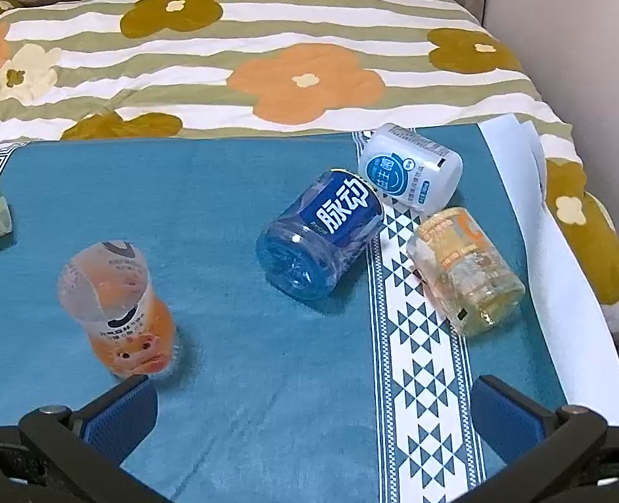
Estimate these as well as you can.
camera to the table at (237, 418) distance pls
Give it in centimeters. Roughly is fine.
Around 31 cm.
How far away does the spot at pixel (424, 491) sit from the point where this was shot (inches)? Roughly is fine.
11 in.
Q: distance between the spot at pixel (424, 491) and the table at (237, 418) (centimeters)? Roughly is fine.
Around 13 cm, point to point.
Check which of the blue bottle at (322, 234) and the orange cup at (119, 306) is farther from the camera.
The blue bottle sits farther back.
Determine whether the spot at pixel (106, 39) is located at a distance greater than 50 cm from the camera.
Yes.
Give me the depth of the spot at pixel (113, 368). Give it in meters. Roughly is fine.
0.30 m.
